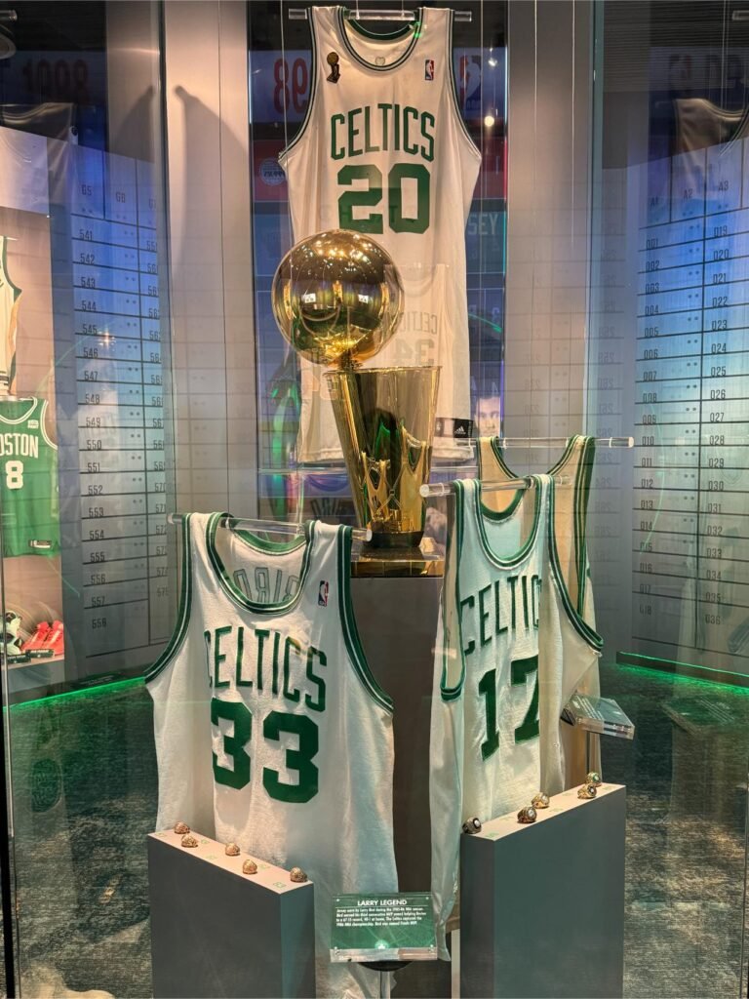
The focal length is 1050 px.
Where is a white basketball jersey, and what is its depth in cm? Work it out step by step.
Location: (486, 671)
Edge pixels: (446, 955), (537, 475)
Span in the image = sqrt((537 - 446)^2 + (955 - 475)^2) = 489 px
True span: about 81.7 cm
Distance = focal length * true span / span in the image = 1050 * 81.7 / 489 = 175.4 cm
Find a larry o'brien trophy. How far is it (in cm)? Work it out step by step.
Location: (366, 400)
Edge pixels: (327, 232), (413, 574)
Span in the image = sqrt((413 - 327)^2 + (574 - 232)^2) = 353 px
True span: about 60.7 cm
Distance = focal length * true span / span in the image = 1050 * 60.7 / 353 = 180.6 cm
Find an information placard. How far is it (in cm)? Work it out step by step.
Location: (382, 928)
Edge pixels: (333, 929), (433, 927)
Span in the image = sqrt((433 - 333)^2 + (929 - 927)^2) = 100 px
True span: about 15.6 cm
Distance = focal length * true span / span in the image = 1050 * 15.6 / 100 = 163.8 cm
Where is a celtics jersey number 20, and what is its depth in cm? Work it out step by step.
Location: (388, 191)
Edge pixels: (376, 35), (437, 451)
Span in the image = sqrt((437 - 376)^2 + (451 - 35)^2) = 420 px
True span: about 90.7 cm
Distance = focal length * true span / span in the image = 1050 * 90.7 / 420 = 226.8 cm
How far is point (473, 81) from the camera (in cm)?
227.1
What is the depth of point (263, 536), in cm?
174.4
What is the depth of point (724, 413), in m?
2.05
